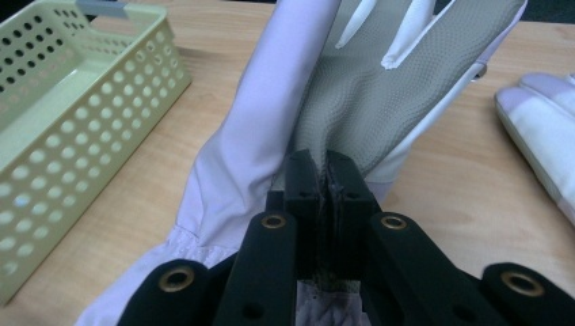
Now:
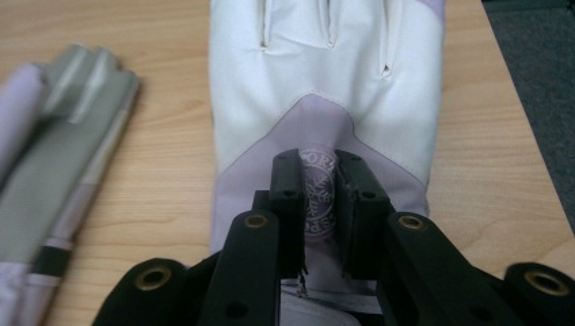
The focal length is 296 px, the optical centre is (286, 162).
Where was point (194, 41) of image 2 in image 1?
[452, 136]
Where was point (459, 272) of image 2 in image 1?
on the gripper
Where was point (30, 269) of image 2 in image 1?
out of view
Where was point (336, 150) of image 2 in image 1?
moved
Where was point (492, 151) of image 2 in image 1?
out of view
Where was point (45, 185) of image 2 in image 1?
hidden
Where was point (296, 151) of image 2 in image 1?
moved
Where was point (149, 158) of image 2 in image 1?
hidden
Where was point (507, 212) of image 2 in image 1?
out of view
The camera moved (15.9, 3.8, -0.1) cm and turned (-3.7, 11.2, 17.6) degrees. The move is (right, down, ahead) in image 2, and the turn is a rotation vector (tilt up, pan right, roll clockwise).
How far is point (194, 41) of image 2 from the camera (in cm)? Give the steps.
Match in image 1: (452, 136)
Lens distortion: small
With the camera's turn undone = (452, 136) rotated by (3.7, -11.2, -17.6) degrees = (368, 82)
Shift in x = 368 - 194 = 174 px
Pixels from centre = 368 - 286 = 82 px
Depth = (focal length * move right - pixels from centre * move ahead) / shift = (296 * 15.9 - 82 * (-0.1)) / 174 = (4706.4 - (-8.2)) / 174 = 4714.6 / 174 = 27.1 cm
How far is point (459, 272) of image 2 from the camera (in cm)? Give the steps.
Match in image 1: it moves with the camera, so can't triangulate
Depth: about 5.4 cm
